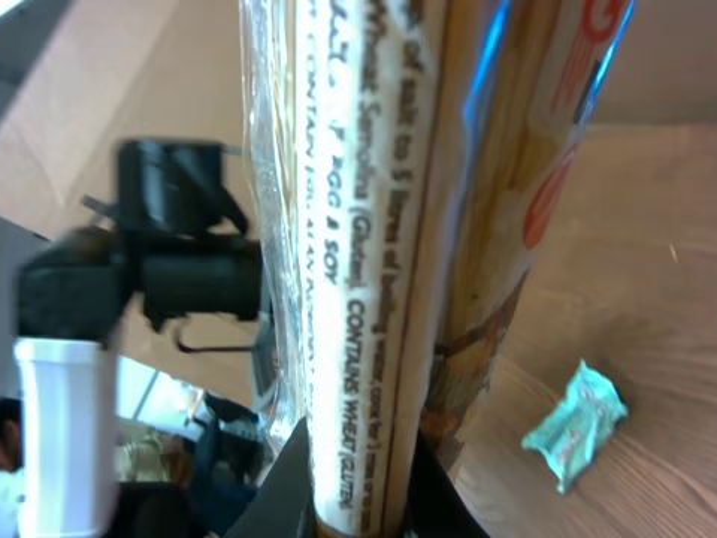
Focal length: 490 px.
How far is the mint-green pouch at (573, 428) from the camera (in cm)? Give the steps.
Actual size ≈ 11.1 cm
Opposite edges: (548, 462), (609, 381)
Size in the image = sqrt((609 - 548)^2 + (462 - 381)^2) = 101 px
Depth = focal length * actual size / size in the image = 490 * 11.1 / 101 = 53.9 cm
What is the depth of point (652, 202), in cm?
60.0
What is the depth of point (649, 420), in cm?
47.8
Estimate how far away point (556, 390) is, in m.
0.596
